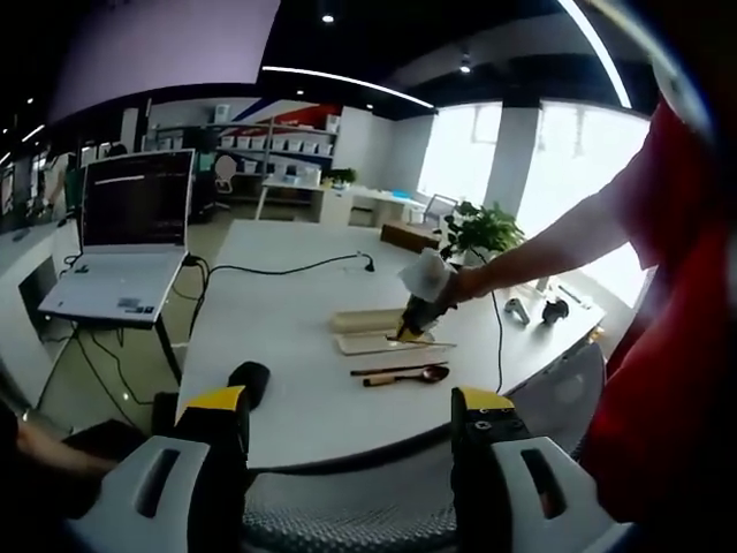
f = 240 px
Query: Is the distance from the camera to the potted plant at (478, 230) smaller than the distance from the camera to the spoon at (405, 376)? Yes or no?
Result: no
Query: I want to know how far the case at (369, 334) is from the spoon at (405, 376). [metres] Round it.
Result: 0.14 m or so.
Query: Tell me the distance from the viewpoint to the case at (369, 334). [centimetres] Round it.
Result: Depth: 55 cm.
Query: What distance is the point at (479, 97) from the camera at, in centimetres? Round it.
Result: Somewhere near 265 cm.
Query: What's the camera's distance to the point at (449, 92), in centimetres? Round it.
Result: 319 cm or so.
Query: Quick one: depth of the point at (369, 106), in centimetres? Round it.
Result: That's 483 cm.
